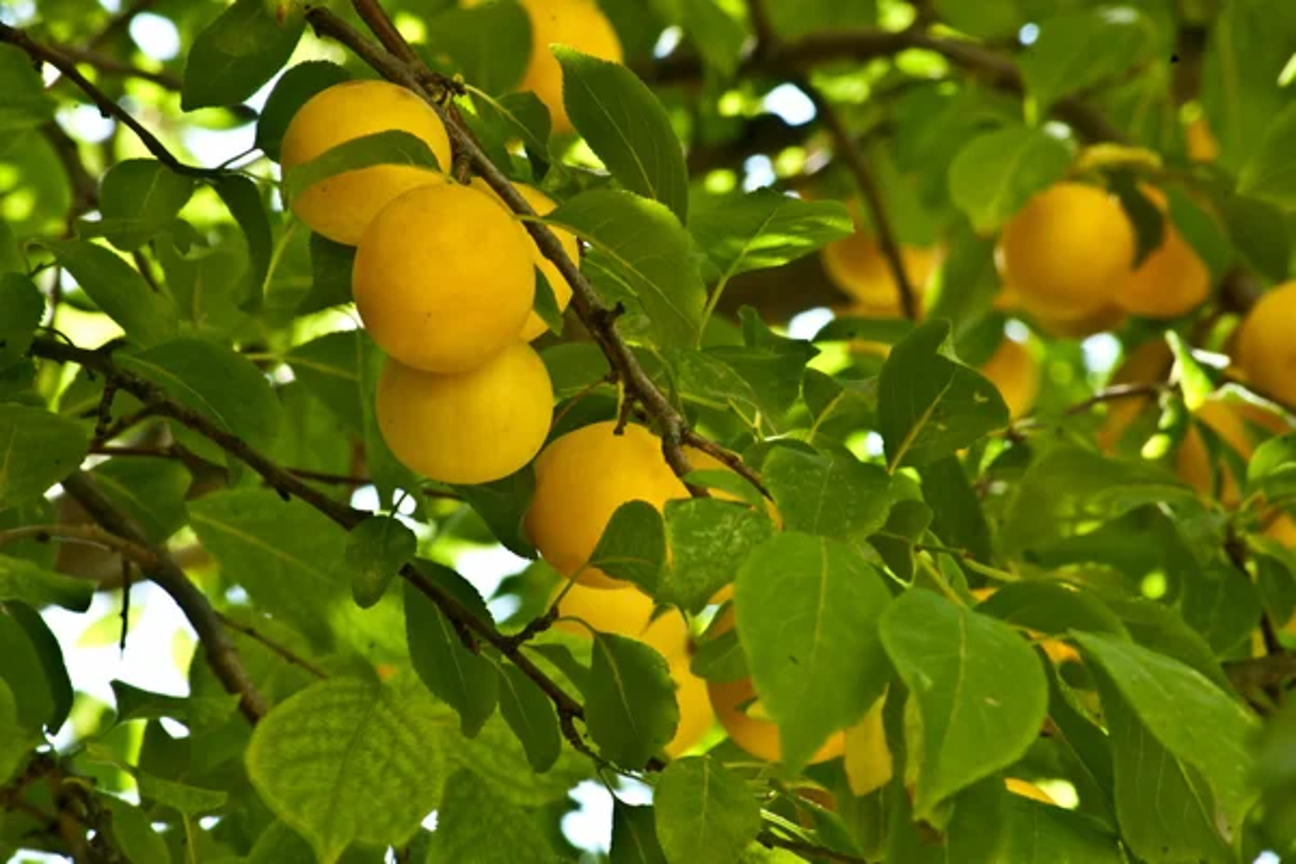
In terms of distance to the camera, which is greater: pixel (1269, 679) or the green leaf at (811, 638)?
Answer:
Pixel (1269, 679)
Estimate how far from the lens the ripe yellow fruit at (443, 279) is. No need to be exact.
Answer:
51 cm
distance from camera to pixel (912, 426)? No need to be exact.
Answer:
58 cm
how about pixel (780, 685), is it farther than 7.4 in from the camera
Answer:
Yes
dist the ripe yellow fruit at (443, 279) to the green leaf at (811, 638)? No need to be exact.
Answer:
10 cm
